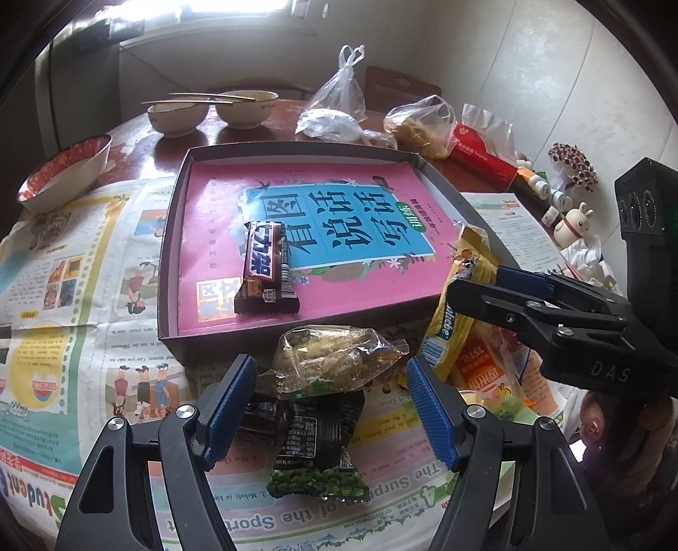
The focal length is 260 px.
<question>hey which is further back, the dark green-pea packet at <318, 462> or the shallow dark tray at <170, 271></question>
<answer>shallow dark tray</answer>
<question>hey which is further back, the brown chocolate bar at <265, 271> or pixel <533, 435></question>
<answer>brown chocolate bar at <265, 271></answer>
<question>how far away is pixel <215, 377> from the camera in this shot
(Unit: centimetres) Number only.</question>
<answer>14.1</answer>
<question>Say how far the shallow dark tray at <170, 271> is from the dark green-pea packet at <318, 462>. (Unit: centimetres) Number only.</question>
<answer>14.3</answer>
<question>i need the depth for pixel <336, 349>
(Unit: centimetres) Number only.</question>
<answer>12.2</answer>
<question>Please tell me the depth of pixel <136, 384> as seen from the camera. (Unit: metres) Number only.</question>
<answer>0.122</answer>
